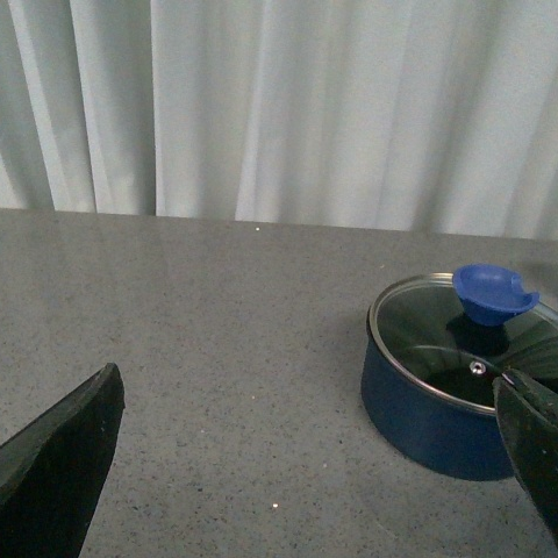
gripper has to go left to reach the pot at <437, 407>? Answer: no
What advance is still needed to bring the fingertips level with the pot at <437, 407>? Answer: ~15.6 centimeters
